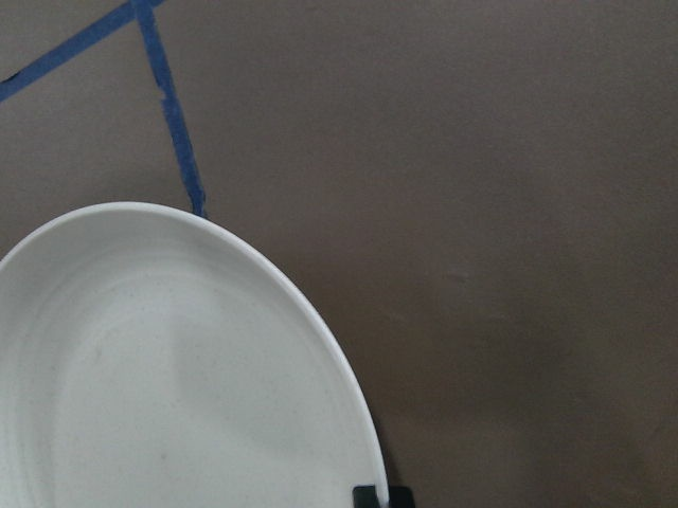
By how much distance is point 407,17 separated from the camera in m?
0.194

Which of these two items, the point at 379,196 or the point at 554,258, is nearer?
the point at 554,258

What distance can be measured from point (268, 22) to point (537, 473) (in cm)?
21.8

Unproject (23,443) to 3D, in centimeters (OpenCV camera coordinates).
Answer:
(-15.2, 9.2, 23.4)

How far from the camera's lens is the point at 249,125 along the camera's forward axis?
0.730 ft

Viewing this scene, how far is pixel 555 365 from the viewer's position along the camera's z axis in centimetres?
18.5

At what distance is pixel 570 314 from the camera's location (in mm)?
182

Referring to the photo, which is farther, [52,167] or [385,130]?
[52,167]

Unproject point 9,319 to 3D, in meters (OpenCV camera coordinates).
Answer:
(-0.150, 0.030, 0.220)

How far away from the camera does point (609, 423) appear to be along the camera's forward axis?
18.0 cm

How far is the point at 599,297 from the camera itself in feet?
0.585

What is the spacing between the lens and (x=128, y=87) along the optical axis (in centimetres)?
24.5

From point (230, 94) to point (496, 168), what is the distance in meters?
0.123

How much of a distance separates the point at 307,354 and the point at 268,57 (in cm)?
13.0

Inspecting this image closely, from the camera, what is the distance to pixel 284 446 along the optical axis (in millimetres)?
194

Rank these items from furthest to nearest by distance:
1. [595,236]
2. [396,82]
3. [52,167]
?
1. [52,167]
2. [396,82]
3. [595,236]

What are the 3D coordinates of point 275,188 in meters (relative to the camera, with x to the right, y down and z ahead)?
(-0.029, -0.029, 0.220)

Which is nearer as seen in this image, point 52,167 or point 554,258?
point 554,258

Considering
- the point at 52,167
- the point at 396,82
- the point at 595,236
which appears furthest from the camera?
the point at 52,167

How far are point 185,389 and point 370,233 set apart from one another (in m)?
0.104

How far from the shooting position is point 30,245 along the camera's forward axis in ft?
0.664

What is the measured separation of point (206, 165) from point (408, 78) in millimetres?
102

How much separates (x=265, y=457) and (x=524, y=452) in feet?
0.337
